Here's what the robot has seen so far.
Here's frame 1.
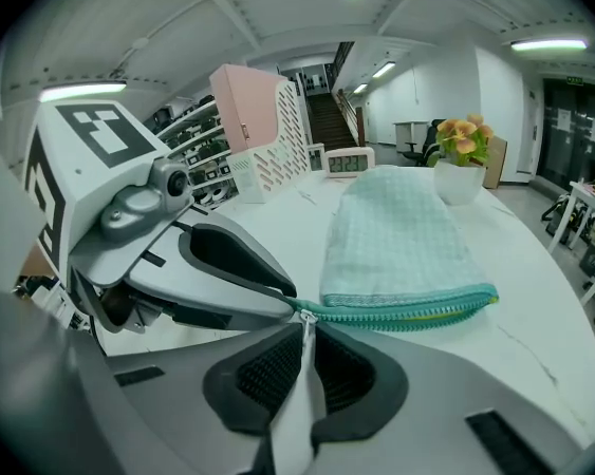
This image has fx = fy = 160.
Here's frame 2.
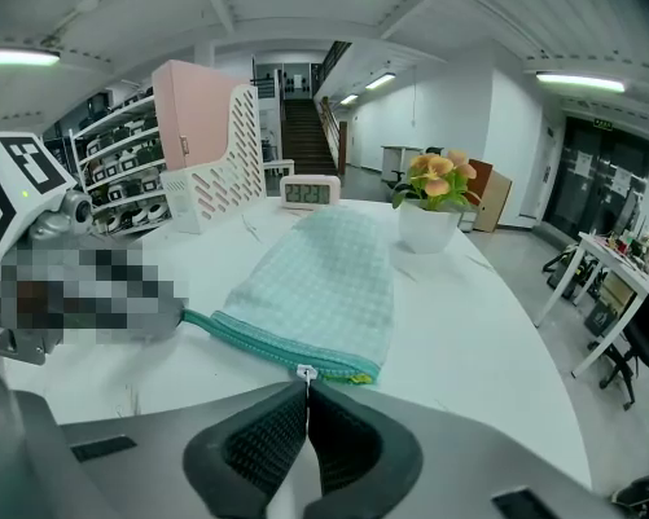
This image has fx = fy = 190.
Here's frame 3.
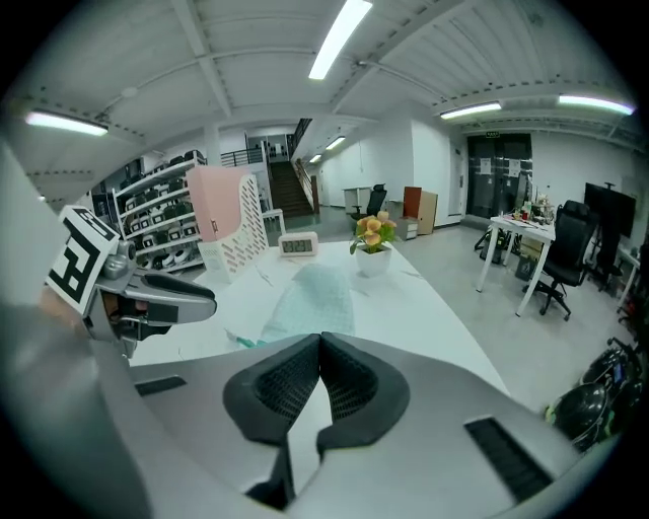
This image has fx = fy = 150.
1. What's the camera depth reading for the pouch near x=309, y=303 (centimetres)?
25.2 cm
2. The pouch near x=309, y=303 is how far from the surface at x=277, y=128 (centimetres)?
529.8 cm
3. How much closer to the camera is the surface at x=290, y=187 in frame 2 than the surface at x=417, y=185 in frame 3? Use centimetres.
218.0 cm
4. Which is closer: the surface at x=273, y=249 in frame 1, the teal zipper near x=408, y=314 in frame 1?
The teal zipper near x=408, y=314 in frame 1
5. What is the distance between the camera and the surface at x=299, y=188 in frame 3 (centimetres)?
480.0 cm
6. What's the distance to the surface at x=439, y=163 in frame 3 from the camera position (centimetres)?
256.2 cm
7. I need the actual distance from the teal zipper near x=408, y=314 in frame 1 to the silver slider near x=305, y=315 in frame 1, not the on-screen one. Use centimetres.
7.4 cm
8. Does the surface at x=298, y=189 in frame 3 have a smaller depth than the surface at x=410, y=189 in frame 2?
No
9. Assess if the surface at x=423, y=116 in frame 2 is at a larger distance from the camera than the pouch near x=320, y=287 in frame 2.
Yes
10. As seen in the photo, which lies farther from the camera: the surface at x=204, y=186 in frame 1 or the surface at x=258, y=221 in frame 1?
The surface at x=204, y=186 in frame 1
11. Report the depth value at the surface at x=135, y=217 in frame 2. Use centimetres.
219.5 cm
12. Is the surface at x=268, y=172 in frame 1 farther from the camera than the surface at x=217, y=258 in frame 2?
Yes
